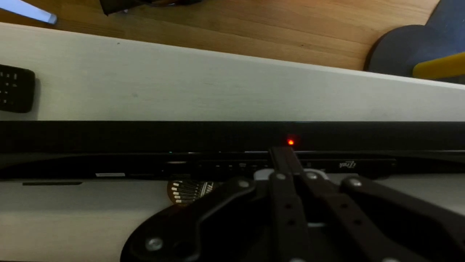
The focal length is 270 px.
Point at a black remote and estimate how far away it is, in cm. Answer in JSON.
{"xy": [16, 77], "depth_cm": 32.4}
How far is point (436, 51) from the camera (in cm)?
95.5
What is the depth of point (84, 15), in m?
0.943
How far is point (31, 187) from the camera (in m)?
0.361
